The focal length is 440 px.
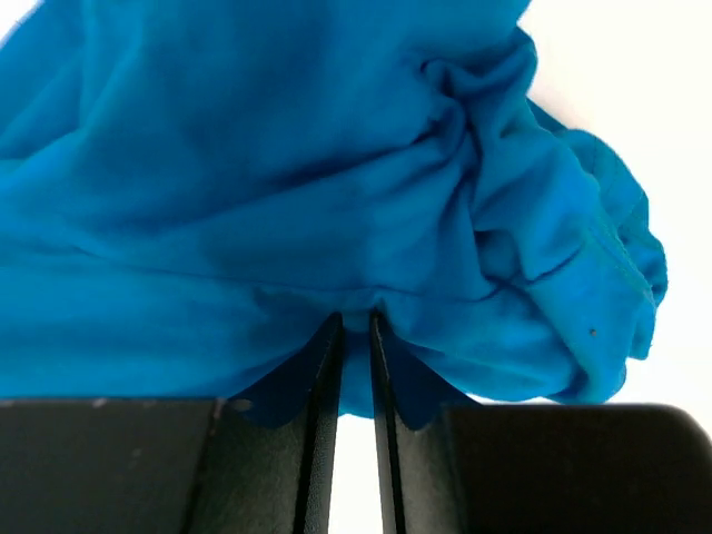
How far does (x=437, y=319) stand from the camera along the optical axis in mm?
140

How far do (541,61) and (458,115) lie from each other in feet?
0.152

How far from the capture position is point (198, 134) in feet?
0.420

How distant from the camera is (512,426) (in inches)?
1.32

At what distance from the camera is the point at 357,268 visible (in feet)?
0.455

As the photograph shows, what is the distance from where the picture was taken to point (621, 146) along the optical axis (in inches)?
6.19

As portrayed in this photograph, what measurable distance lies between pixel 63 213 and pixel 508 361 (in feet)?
0.465

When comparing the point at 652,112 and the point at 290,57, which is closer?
the point at 290,57

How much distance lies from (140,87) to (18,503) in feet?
0.390

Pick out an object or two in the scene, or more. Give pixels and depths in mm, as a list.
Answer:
- blue t-shirt (279, 167): 133 mm

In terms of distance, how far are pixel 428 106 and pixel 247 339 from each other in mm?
93

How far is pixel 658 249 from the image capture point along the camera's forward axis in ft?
0.461

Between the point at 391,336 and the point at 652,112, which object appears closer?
the point at 391,336

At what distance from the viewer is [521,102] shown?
5.08 inches

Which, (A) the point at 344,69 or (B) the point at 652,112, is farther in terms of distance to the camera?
(B) the point at 652,112

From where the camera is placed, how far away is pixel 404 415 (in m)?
0.069

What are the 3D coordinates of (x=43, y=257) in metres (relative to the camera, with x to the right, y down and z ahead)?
(-0.094, -0.003, 0.131)

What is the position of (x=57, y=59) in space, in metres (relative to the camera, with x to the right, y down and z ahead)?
(-0.088, -0.061, 0.128)
